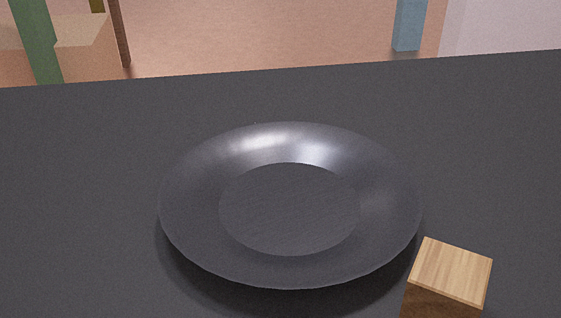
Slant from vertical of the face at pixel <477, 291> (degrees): 90
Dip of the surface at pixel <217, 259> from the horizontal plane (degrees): 25
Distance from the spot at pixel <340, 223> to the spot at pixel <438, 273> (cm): 7.9
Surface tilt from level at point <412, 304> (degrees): 90
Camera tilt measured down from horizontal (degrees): 35
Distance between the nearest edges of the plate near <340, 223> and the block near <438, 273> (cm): 0.8
